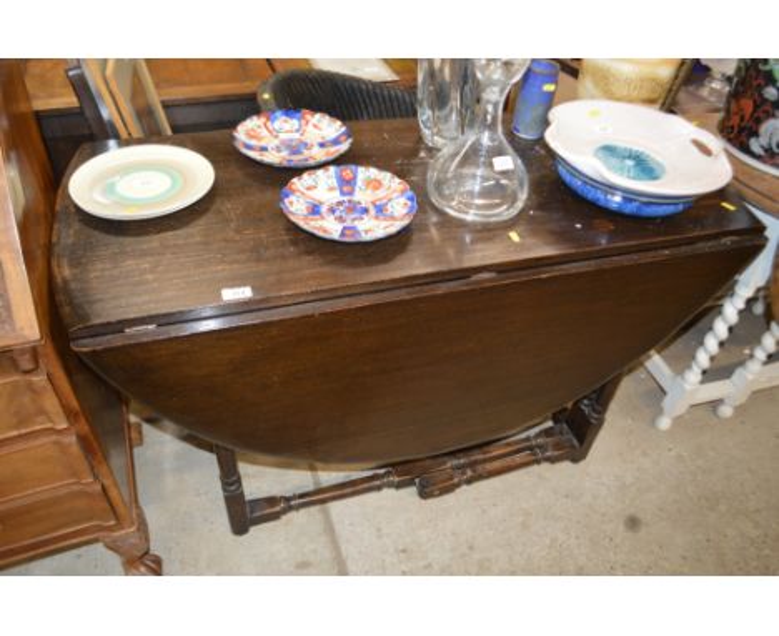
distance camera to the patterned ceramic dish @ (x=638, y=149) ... 1.37 meters
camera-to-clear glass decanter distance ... 1.30 meters
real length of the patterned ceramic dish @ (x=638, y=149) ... 0.32 meters
